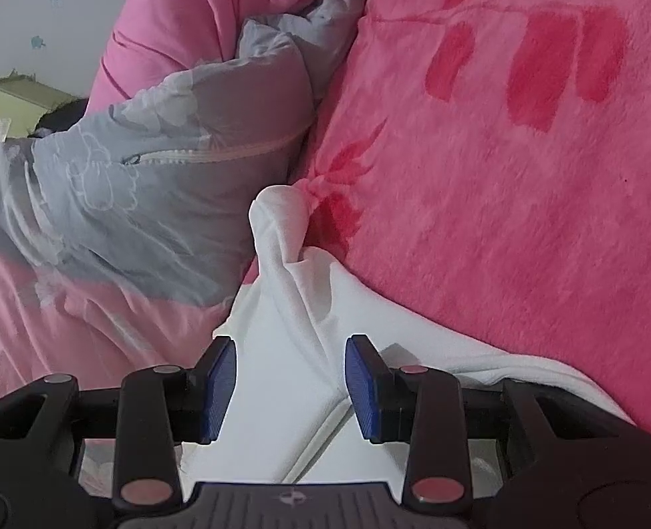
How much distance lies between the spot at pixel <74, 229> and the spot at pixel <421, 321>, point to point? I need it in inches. 16.6
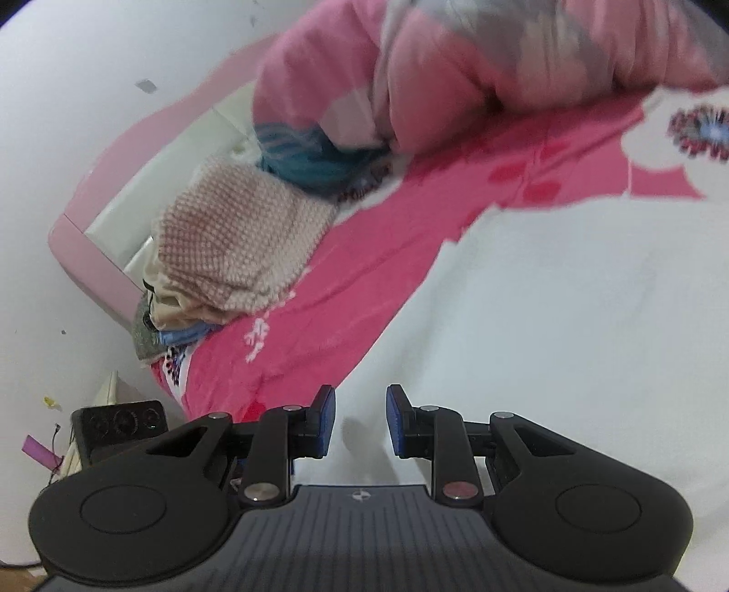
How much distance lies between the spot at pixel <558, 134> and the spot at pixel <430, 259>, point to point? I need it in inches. 9.8
